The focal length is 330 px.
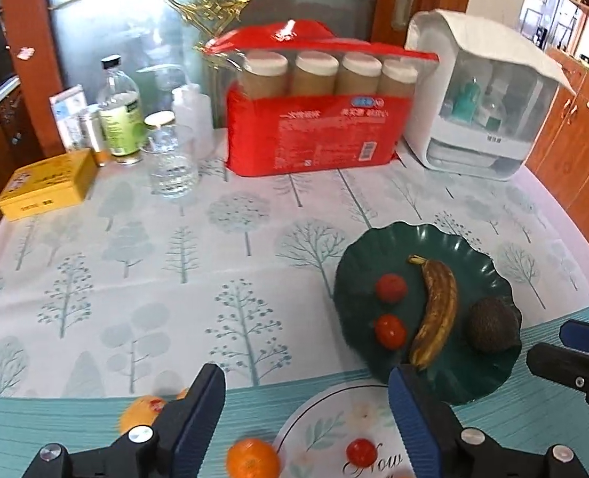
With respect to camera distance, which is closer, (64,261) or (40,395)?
(40,395)

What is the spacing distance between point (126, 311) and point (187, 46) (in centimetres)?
48.1

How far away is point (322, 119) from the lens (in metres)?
0.443

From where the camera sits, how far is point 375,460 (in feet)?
0.756

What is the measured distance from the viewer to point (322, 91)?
41.1cm

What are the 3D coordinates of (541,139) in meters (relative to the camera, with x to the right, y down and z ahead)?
(1.601, -0.735, 1.650)

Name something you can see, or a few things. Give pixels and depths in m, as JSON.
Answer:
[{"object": "orange", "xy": [252, 464], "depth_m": 0.211}, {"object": "tablecloth", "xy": [156, 268], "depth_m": 0.379}]

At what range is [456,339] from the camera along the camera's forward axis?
329 mm

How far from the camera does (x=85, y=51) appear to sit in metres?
0.451

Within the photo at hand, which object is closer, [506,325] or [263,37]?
[506,325]

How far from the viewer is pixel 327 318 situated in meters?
0.347

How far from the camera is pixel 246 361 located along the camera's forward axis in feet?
1.009

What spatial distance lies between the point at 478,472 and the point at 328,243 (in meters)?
0.373

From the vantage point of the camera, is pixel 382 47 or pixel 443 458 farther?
pixel 382 47

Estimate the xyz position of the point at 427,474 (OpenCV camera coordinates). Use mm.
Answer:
(35, 61, 64)

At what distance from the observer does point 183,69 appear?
0.544 meters

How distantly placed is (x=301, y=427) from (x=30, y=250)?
1.522ft

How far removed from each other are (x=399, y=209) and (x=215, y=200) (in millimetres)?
273
